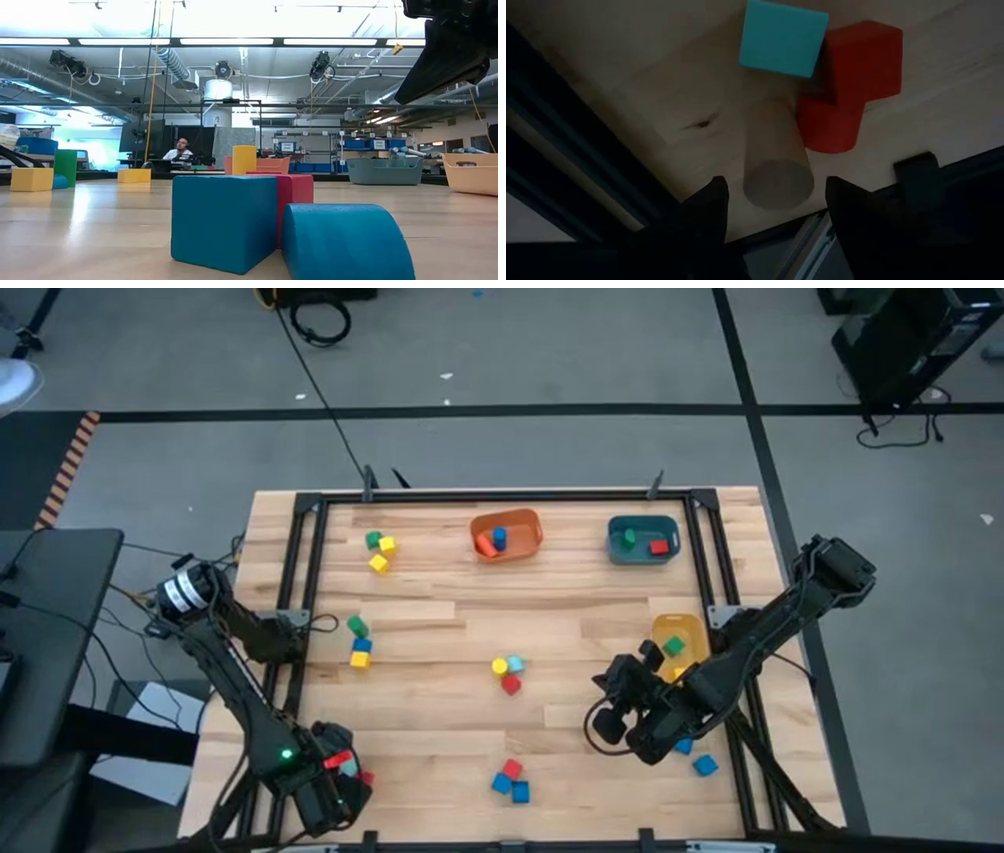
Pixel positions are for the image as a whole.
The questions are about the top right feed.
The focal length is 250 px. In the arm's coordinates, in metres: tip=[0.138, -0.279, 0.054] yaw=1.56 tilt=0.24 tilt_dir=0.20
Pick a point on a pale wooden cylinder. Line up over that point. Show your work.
Pale wooden cylinder: at (777, 168)
Going straight down, the gripper lands at: (780, 186)
Offset right in the image ≈ -0.003 m
Offset up in the image ≈ 0.015 m
Image right, in the arm's axes = (cos(yaw), sin(yaw)) = (cos(1.56), sin(1.56)) = (0.011, 1.000)
Image up, in the arm's axes = (-sin(yaw), cos(yaw)) = (-1.000, 0.011)
Move = offset right × image right + offset up × image up = -0.003 × (0.011, 1.000) + 0.015 × (-1.000, 0.011) = (-0.015, -0.003) m
Target = tip + move = (0.138, -0.279) + (-0.015, -0.003) = (0.123, -0.282) m
Length of the move = √((-0.015)² + (-0.003)²) = 0.015 m
Lined up before the move (within 0.02 m)? 0.015 < 0.02, so yes
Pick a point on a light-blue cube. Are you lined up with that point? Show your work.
Light-blue cube: at (783, 38)
Going straight down, the gripper lands at: (780, 186)
Offset right in the image ≈ 0.003 m
Offset up in the image ≈ 0.054 m
Image right, in the arm's axes = (cos(yaw), sin(yaw)) = (cos(1.56), sin(1.56)) = (0.011, 1.000)
Image up, in the arm's axes = (-sin(yaw), cos(yaw)) = (-1.000, 0.011)
Move = offset right × image right + offset up × image up = 0.003 × (0.011, 1.000) + 0.054 × (-1.000, 0.011) = (-0.054, 0.004) m
Target = tip + move = (0.138, -0.279) + (-0.054, 0.004) = (0.084, -0.275) m
Length of the move = √((-0.054)² + 0.004²) = 0.054 m
Lined up (within 0.02 m)? 0.054 ≥ 0.02, so no
